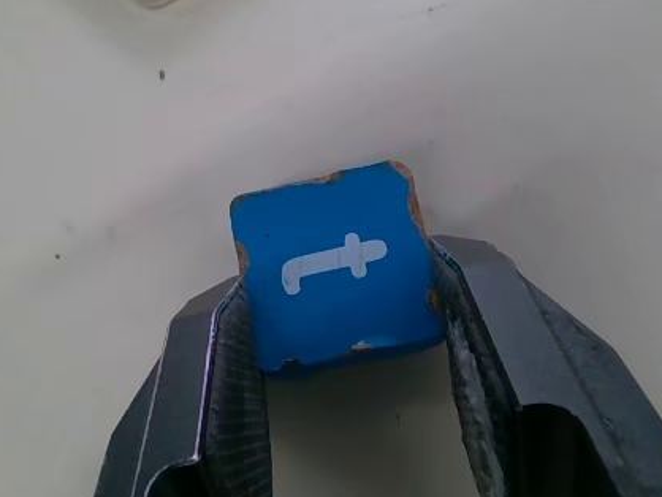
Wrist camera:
the point at (x=176, y=274) depth estimate (metres) = 0.112
depth at the point at (x=436, y=165) (metres) = 0.114
the point at (x=308, y=219)/the point at (x=577, y=361) closer to camera = point at (x=577, y=361)
d(the point at (x=308, y=219), the point at (x=515, y=179)) (metres) = 0.039
